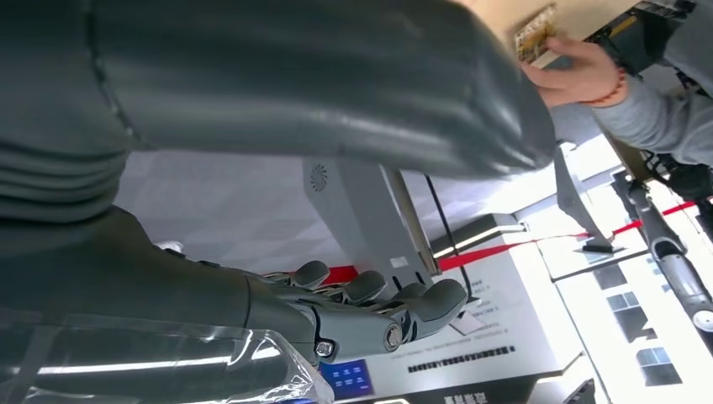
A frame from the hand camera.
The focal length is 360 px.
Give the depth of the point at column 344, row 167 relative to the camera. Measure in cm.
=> 114.2
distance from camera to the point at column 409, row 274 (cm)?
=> 107.4
